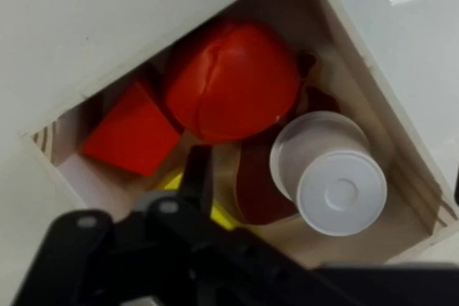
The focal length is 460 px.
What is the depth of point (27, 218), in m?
0.25
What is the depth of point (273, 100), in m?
0.19
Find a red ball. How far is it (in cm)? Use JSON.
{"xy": [234, 83], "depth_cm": 18.2}
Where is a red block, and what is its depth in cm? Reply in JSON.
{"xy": [132, 131], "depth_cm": 19.2}
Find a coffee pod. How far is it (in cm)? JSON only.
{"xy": [340, 192], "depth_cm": 18.2}
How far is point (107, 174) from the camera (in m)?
0.21
